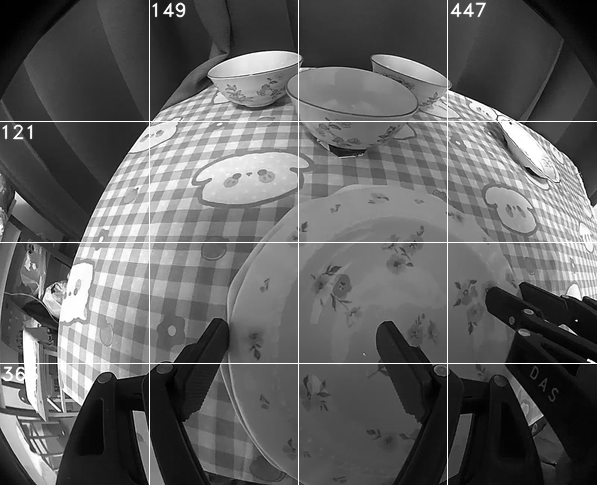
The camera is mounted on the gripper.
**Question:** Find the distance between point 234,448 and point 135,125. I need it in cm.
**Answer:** 60.1 cm.

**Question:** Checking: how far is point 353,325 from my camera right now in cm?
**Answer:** 12.7 cm.

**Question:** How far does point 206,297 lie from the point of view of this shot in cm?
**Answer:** 16.6 cm.

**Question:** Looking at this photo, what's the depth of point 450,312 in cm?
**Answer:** 12.9 cm.

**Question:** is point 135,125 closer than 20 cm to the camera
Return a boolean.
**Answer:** False

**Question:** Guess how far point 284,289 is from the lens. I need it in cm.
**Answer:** 12.1 cm.

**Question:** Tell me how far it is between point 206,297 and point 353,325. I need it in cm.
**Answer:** 11.0 cm.

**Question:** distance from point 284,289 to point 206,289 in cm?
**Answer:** 8.1 cm.

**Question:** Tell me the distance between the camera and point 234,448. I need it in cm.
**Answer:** 12.0 cm.

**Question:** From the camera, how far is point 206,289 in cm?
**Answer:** 16.9 cm.

